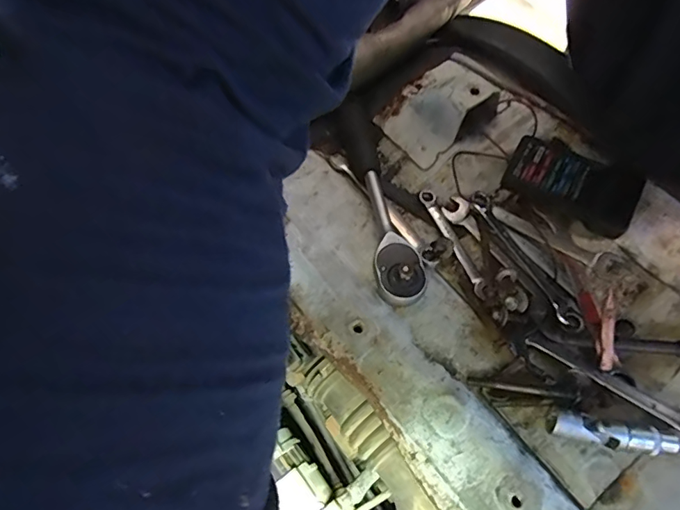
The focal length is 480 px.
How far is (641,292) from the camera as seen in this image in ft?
1.451

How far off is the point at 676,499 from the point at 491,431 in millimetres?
139

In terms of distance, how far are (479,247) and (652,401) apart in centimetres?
18.8

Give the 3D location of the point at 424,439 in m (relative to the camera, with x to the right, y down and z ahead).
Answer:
(0.065, 0.143, 0.374)

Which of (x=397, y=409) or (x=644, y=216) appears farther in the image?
(x=644, y=216)

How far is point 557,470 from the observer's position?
1.237ft

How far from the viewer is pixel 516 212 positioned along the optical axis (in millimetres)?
494

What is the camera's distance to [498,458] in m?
0.370

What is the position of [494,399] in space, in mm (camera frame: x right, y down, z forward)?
(126, 118, 392)

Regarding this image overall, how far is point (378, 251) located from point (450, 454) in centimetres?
18.0

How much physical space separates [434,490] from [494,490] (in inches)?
1.74

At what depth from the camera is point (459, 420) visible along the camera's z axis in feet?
1.246

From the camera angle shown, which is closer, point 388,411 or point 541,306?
point 388,411

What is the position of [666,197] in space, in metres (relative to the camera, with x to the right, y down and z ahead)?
(0.312, -0.055, 0.461)

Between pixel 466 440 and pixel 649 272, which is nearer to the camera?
pixel 466 440

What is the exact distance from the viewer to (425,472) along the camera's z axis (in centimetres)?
36.4

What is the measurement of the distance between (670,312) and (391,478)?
30.1 centimetres

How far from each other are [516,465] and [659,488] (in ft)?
0.359

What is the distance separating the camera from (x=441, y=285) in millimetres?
448

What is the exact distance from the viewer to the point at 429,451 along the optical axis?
0.370 metres

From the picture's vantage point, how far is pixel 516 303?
0.428m
